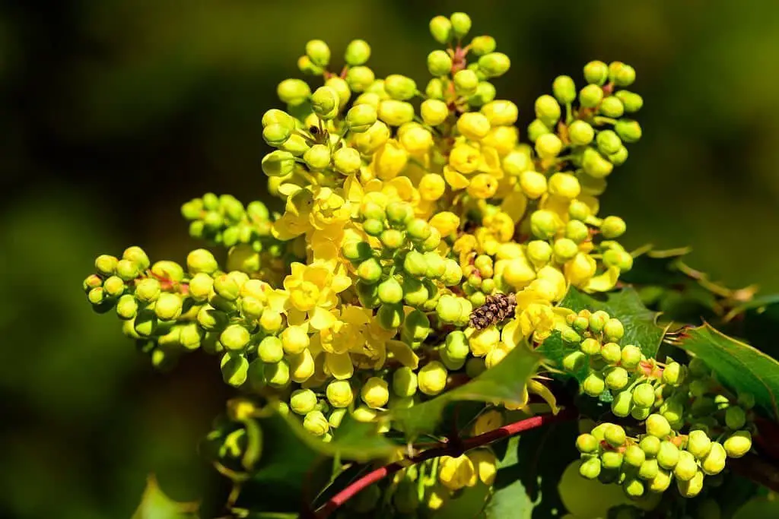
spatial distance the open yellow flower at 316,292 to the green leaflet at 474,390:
39 millimetres
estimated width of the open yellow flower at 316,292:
12 millimetres
